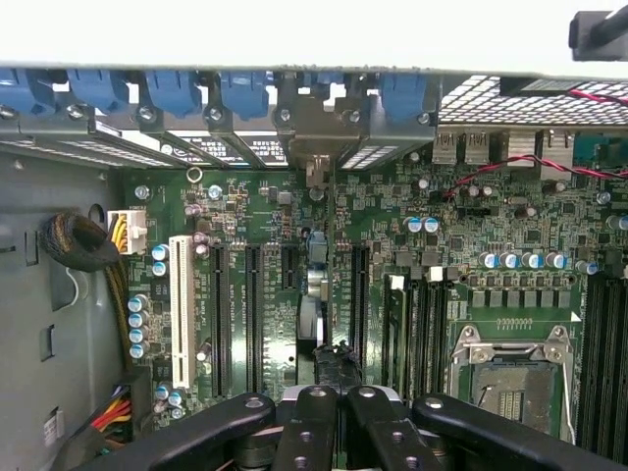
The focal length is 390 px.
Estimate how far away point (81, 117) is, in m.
0.111
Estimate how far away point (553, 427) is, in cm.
23.7
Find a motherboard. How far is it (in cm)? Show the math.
Location: (456, 294)
Endpoints: (130, 284), (590, 299)
Span in the image = sqrt((590 - 130)^2 + (299 - 284)^2) = 460 px
True span: about 27.5 cm
Depth = focal length * true span / span in the image = 390 * 27.5 / 460 = 23.3 cm
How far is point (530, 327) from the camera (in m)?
0.232
